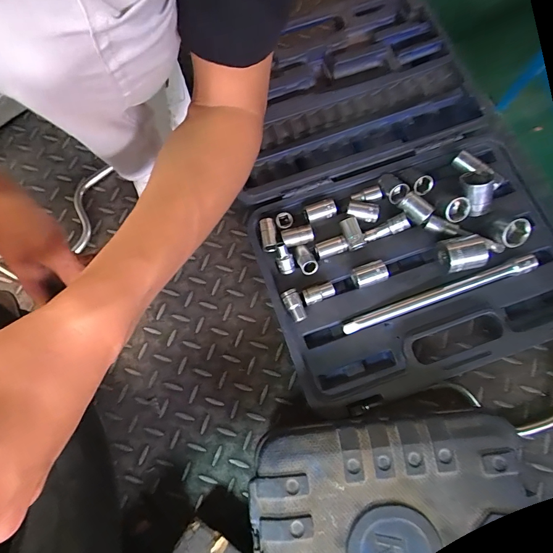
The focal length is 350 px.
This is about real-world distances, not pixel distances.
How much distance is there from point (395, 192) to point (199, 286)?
28.7cm

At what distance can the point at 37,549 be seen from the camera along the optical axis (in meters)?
0.221

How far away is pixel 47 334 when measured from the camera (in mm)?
166

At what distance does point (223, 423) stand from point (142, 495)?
0.391 feet

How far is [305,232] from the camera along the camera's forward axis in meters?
0.438

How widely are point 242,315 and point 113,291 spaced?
11.04 inches

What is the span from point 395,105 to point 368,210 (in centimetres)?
18.8

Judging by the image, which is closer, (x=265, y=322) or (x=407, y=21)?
(x=265, y=322)

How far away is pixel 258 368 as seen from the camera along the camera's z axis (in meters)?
0.447

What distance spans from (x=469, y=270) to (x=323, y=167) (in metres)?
0.227

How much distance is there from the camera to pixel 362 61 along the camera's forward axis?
1.745 feet

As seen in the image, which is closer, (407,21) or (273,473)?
(273,473)

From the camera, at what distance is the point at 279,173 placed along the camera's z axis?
0.483 meters

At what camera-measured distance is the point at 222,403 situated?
17.10 inches

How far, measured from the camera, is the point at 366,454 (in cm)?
34.3

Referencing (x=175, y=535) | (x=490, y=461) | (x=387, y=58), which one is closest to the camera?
(x=490, y=461)

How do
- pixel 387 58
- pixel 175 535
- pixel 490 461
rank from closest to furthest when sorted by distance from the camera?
pixel 490 461 < pixel 175 535 < pixel 387 58

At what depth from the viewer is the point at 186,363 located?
449 millimetres

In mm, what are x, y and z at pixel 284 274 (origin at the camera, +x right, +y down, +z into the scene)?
(11, -3, 448)

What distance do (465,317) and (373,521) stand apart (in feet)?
0.815

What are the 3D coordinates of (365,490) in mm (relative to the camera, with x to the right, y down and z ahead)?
(85, 203, 334)

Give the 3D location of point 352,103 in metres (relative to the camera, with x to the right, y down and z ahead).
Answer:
(0.109, -0.248, 0.503)

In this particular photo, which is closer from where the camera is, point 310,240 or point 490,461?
point 490,461
